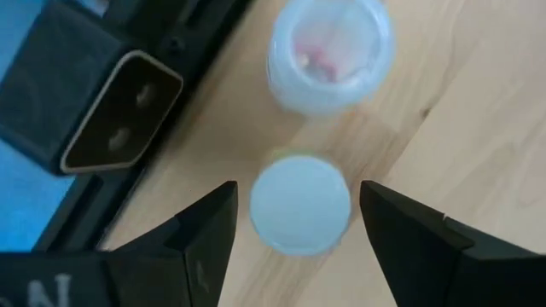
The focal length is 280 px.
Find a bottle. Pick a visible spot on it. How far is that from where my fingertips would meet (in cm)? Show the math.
Where the fingertips would meet: at (296, 198), depth ≈ 10.9 cm
Bottle: at (300, 205), depth ≈ 7.4 cm
Ahead = object depth - fingertip depth = 7.4 - 10.9 = -3.5 cm
Right of the fingertips ≈ -0.2 cm
Down from the fingertips ≈ -0.4 cm
Distance = sqrt(ahead^2 + right^2 + down^2) = sqrt((-3.5)^2 + (-0.2)^2 + (-0.4)^2) = 3.5 cm
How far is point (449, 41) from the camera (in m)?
0.131
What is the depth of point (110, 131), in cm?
9.3
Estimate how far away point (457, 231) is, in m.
0.068
